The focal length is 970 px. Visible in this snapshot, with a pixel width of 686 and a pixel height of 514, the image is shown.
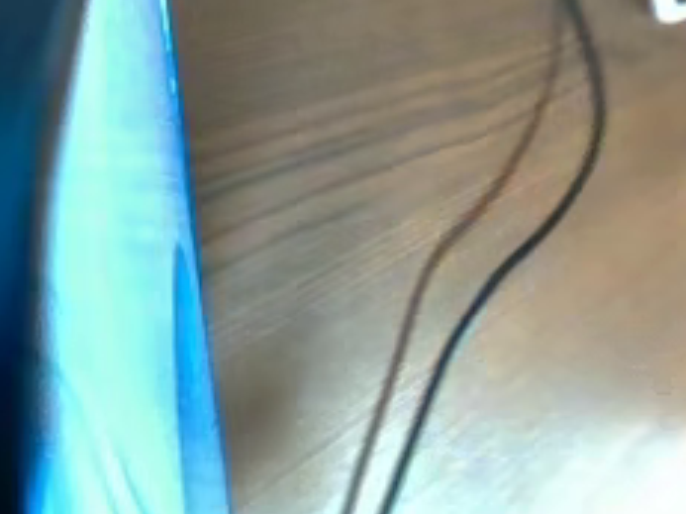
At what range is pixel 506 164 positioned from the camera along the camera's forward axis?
1.268 feet

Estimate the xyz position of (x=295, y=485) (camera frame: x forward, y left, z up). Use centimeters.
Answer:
(29.4, 1.5, -7.0)

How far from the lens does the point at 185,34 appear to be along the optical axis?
0.250 m

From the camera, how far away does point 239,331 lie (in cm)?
27.1

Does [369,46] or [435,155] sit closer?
[369,46]

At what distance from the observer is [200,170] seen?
0.256 metres

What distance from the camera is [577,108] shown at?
0.433 metres

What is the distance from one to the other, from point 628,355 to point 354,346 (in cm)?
22.3

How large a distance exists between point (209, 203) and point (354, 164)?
0.066 m

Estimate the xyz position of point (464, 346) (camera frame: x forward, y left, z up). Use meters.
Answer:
(0.368, -0.044, -0.033)

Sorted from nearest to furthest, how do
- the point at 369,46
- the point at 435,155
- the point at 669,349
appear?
the point at 369,46 < the point at 435,155 < the point at 669,349

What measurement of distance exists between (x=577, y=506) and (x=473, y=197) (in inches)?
6.71

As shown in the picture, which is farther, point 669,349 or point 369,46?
point 669,349

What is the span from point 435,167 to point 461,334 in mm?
64

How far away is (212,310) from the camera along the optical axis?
26.2 centimetres

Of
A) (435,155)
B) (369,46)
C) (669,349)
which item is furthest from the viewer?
(669,349)

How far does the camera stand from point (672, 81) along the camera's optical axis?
0.518 meters

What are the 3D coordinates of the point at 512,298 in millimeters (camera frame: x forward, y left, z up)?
(396, -65, -17)

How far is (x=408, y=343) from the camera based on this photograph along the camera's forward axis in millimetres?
339

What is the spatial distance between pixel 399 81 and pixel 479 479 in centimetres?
15.9

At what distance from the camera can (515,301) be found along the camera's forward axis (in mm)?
398

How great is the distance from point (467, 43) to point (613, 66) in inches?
5.01
